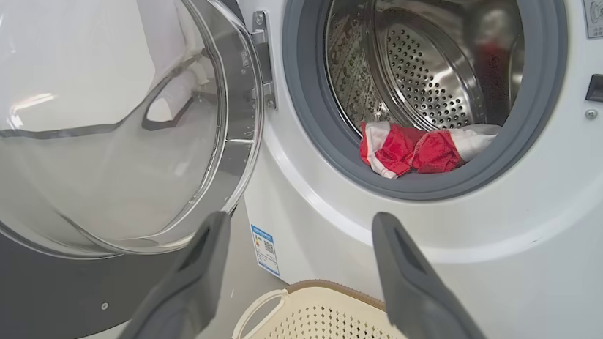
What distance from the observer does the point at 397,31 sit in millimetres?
779

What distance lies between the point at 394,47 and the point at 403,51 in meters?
0.03

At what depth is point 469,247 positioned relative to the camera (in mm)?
425

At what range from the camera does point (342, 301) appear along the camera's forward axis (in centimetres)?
55.4

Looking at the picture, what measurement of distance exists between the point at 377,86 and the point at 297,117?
34.4 centimetres

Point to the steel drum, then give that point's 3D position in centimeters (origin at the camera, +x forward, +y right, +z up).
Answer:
[443,77], at (74.0, 28.3, 18.3)

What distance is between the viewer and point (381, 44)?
0.81 metres

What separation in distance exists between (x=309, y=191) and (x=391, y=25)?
1.417 feet

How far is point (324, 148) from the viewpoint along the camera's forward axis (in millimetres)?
535

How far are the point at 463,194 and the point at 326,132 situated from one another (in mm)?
208

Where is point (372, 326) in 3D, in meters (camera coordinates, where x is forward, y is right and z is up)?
(0.534, 0.107, -0.238)

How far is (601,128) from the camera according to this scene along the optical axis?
302 millimetres

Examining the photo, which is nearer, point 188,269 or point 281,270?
point 188,269

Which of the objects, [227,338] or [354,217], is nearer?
[354,217]

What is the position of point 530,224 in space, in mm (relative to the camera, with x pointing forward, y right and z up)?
(366, 231, -56)

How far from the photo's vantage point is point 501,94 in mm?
671

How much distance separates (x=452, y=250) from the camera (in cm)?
44.1

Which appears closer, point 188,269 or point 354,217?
point 188,269
